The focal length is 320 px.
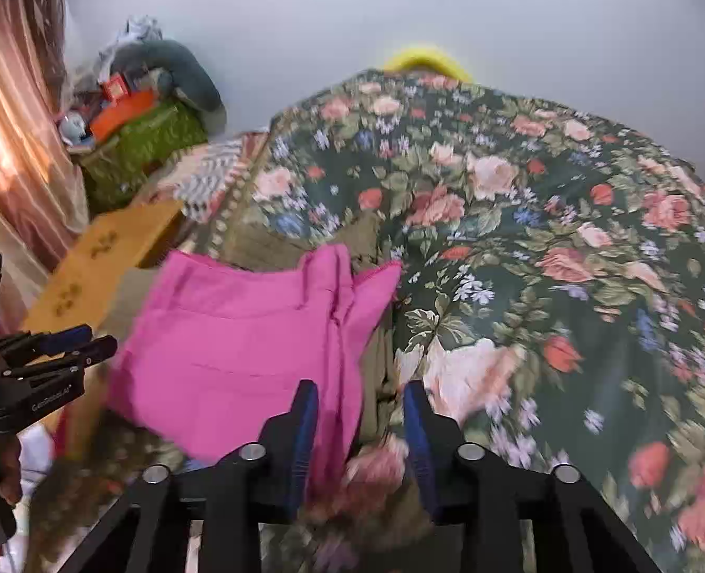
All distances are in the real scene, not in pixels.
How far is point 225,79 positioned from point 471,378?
4.882 feet

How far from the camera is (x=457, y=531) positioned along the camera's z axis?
0.321 ft

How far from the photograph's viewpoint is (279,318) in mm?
216

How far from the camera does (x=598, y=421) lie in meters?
0.115

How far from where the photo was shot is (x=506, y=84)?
91.4 cm

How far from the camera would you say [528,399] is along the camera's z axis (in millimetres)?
125

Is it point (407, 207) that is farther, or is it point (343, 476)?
point (407, 207)

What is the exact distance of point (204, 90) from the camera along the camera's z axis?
108.8 centimetres

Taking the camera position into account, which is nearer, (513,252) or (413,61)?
(513,252)

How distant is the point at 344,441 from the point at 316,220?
26.5 cm

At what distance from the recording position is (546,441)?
11.7 cm

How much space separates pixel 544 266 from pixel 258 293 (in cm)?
21.9

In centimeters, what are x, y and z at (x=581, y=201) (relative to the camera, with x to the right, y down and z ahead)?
(22.6, -9.0, 25.7)

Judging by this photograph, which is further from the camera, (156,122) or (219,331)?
(156,122)

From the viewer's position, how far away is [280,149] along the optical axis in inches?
16.23

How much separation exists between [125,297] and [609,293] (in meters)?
0.444

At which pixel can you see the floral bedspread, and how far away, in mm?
(551,238), 246 mm

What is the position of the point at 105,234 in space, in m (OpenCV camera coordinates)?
(-0.513, -0.120, 0.528)
